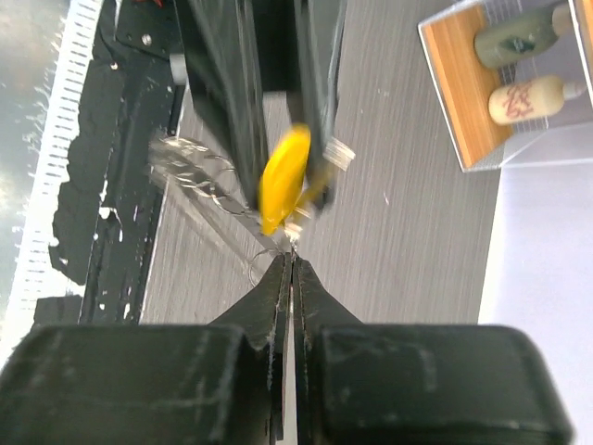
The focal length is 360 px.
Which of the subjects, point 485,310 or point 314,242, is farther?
point 485,310

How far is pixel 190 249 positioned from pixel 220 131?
0.353 m

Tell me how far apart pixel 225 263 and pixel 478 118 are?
0.597 m

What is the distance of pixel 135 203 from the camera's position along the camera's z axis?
45.0 cm

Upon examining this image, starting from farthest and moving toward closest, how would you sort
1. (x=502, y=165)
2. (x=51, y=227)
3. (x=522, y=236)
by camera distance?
1. (x=522, y=236)
2. (x=502, y=165)
3. (x=51, y=227)

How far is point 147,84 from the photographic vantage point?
449 millimetres

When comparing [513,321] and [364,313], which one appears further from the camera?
[513,321]

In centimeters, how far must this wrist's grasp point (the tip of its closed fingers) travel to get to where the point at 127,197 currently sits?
36.4

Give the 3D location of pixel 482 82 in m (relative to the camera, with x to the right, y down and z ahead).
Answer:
(0.383, -0.289, 0.746)

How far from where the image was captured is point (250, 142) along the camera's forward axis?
0.397ft

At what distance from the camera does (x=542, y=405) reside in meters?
0.030

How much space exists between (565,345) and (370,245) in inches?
16.41

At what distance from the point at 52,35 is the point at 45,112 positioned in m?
0.086

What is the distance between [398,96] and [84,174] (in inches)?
20.48

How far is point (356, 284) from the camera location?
0.626 metres

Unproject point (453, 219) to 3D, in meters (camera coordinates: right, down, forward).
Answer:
(0.319, -0.006, 0.742)

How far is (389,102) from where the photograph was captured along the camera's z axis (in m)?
0.644

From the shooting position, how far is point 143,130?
17.70 inches

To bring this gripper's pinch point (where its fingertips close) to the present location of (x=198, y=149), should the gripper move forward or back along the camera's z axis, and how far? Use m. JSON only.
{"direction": "forward", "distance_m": 0.330}

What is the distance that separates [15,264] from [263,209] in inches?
15.90

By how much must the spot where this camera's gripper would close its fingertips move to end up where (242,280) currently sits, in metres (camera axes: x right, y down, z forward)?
(-0.077, 0.066, 0.375)

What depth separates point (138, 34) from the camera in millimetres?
438

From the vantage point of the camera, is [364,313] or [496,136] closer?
[364,313]

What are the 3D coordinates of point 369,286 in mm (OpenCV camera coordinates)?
(126, 114, 641)

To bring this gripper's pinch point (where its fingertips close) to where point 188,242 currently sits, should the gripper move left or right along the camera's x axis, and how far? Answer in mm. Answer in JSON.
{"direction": "left", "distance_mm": 143}

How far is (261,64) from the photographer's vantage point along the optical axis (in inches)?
6.55

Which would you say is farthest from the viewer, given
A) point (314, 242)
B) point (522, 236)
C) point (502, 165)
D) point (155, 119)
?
point (522, 236)
